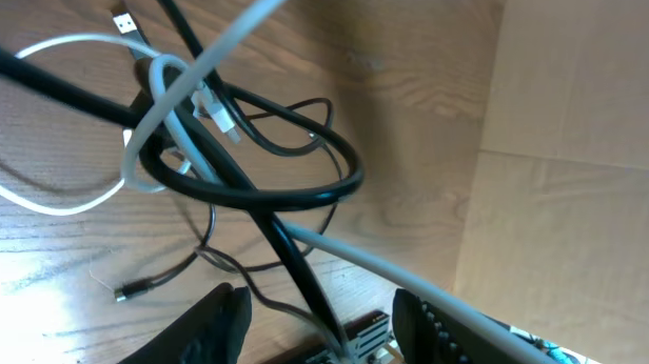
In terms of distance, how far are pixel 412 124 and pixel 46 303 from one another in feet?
1.79

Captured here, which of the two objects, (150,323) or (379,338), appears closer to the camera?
(150,323)

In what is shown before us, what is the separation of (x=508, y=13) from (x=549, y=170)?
39.0cm

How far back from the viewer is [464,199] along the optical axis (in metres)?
0.86

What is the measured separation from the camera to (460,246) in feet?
2.98

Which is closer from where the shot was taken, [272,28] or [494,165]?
[272,28]

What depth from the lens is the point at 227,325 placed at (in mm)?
87

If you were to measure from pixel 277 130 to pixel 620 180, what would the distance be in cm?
70.8

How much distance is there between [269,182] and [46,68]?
225 millimetres

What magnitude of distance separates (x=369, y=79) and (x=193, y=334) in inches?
18.79

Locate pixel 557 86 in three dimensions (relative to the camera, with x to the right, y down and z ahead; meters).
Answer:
(0.516, -0.211, 0.751)

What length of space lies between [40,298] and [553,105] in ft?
3.02

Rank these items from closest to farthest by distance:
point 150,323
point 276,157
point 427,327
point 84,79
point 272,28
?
1. point 427,327
2. point 84,79
3. point 150,323
4. point 272,28
5. point 276,157

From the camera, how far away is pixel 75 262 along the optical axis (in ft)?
0.90

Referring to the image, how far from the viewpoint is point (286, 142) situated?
1.344 ft

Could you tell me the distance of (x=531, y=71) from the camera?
0.79 meters

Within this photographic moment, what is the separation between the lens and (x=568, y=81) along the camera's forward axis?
0.74 metres

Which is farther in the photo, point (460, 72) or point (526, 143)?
point (526, 143)

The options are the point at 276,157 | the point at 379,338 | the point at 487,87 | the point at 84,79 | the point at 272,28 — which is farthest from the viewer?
the point at 487,87

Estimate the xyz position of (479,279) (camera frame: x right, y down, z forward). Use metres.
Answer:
(0.400, 0.251, 0.878)

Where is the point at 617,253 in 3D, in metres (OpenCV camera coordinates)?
(0.593, 0.144, 0.685)

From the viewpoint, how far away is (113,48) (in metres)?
0.27

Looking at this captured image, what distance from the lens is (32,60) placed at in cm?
23.2
